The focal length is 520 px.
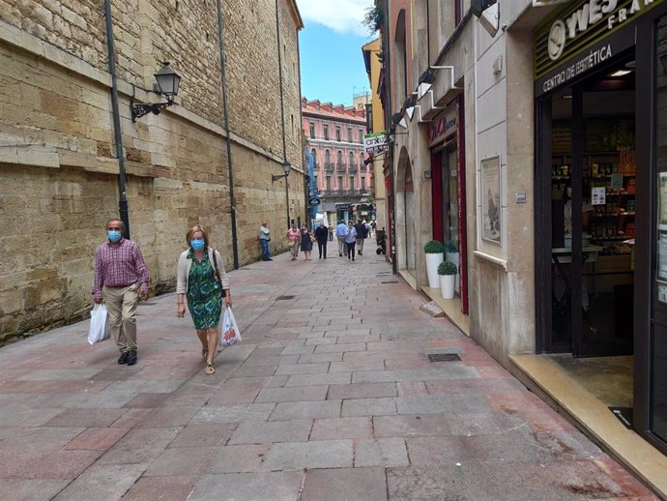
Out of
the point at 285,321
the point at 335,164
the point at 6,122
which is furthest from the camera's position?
the point at 335,164

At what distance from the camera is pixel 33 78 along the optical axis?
772 centimetres

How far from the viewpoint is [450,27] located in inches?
318

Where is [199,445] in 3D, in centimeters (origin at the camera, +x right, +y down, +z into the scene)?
(-99, 144, 383)

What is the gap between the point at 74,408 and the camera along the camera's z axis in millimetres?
4660

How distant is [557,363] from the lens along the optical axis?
492 cm

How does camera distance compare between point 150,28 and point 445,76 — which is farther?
point 150,28

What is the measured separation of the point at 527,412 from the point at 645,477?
1.23 metres

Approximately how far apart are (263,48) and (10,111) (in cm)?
1920

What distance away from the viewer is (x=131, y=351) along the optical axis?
20.0 ft

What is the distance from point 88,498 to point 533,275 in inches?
164

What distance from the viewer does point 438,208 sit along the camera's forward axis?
34.7ft

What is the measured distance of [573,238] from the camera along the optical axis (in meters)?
4.95

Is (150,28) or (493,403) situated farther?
(150,28)

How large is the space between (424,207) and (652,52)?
7.37m

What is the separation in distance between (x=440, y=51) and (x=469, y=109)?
2044 millimetres

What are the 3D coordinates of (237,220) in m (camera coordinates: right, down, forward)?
(-3.49, -1.11, 18.81)

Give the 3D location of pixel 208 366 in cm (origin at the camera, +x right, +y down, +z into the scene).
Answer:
(-138, 127, 571)

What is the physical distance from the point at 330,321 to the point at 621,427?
530 cm

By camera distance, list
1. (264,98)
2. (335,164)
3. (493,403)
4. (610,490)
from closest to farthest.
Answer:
(610,490), (493,403), (264,98), (335,164)

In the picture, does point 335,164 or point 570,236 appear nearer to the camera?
point 570,236

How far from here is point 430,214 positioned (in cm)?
1067

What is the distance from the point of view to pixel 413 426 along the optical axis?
398 cm
